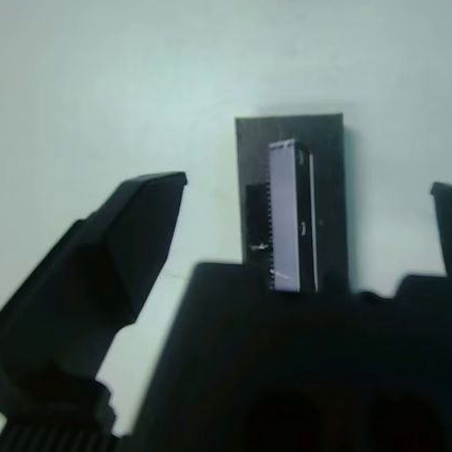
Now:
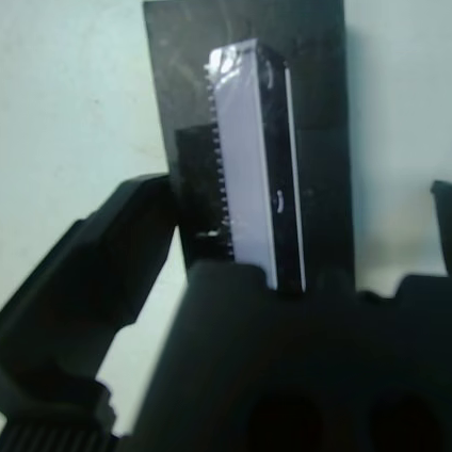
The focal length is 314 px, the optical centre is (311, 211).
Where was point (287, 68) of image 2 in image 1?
[311, 154]
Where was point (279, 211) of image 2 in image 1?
[303, 234]
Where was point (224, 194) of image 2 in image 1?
[270, 223]
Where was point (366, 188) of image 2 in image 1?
[357, 224]
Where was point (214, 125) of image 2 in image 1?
[268, 183]
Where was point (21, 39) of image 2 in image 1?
[152, 127]
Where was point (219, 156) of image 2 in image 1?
[269, 201]
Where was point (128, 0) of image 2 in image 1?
[220, 110]
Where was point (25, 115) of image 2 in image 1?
[148, 172]
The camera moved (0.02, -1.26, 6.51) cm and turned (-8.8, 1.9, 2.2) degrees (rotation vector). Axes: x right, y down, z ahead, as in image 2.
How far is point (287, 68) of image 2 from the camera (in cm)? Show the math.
Same point in image 1: (311, 154)
Lens distortion: small
Corrected for the turn = (311, 154) rotated by (8.8, -1.9, -2.2) degrees = (297, 103)
Disparity in y = 103 - 68 = 35 px
Pixels from centre = 103 - 211 = -108 px
Depth = (focal length · move down - pixels from centre · move ahead) / disparity = (314 · (-1.26) - (-108) · 6.51) / 35 = (-395.64 - (-703.08)) / 35 = 307.44 / 35 = 8.8 cm
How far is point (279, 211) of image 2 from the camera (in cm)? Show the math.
Same point in image 1: (303, 234)
Lens distortion: small
Corrected for the turn = (303, 234) rotated by (8.8, -1.9, -2.2) degrees = (293, 186)
Disparity in y = 186 - 211 = -25 px
Pixels from centre = 186 - 211 = -25 px
Depth = (focal length · move down - pixels from centre · move ahead) / disparity = (314 · (-1.26) - (-25) · 6.51) / (-25) = (-395.64 - (-162.75)) / (-25) = -232.89 / (-25) = 9.3 cm
